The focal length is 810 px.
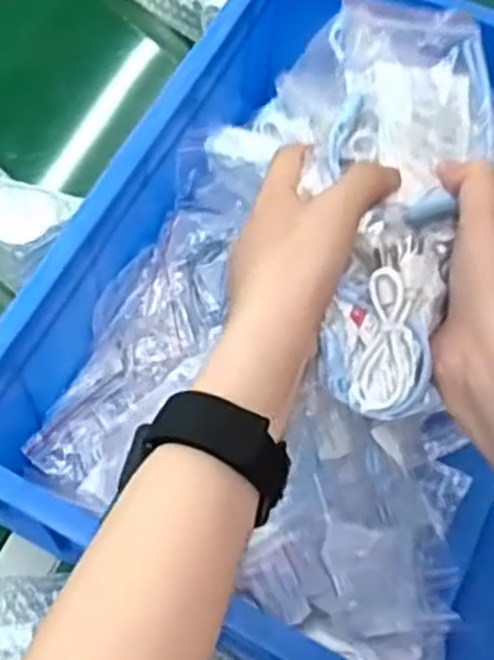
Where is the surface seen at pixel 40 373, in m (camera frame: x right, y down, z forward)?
(-0.136, 0.029, 0.520)

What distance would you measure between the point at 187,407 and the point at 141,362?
29.0cm

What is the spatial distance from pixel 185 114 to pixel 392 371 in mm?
280

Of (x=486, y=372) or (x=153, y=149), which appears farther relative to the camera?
(x=153, y=149)

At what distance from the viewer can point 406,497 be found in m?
0.556

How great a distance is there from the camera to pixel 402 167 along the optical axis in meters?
0.397

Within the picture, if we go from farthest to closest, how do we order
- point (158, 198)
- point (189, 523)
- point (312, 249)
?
1. point (158, 198)
2. point (312, 249)
3. point (189, 523)

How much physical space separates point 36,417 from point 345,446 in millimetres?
239

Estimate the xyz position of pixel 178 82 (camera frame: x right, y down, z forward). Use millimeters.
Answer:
(-47, -167, 552)

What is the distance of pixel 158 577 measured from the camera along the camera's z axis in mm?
276

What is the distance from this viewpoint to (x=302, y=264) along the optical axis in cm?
33.8

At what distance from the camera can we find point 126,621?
0.267m

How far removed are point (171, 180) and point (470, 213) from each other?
0.843 ft

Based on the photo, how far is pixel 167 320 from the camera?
0.606 m

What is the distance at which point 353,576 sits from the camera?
0.529 m

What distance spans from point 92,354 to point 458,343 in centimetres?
29.5

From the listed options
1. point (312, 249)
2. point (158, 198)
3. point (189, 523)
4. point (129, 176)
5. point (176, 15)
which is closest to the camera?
point (189, 523)

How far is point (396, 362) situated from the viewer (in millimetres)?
361

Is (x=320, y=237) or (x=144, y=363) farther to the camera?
(x=144, y=363)

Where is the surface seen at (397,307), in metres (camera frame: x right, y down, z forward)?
(0.064, -0.009, 0.357)

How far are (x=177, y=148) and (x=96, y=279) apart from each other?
0.364 ft

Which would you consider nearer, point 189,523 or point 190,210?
point 189,523

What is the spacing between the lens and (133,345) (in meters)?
0.595
